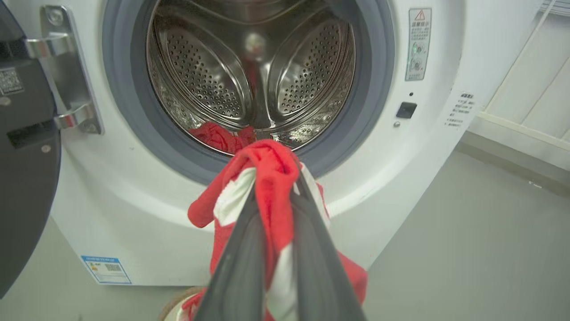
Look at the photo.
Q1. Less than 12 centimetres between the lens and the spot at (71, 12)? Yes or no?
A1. No

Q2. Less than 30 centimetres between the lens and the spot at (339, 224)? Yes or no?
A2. No

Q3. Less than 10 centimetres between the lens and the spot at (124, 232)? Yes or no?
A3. No

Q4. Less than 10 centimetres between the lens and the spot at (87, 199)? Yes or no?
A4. No

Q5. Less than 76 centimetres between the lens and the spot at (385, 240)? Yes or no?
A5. Yes

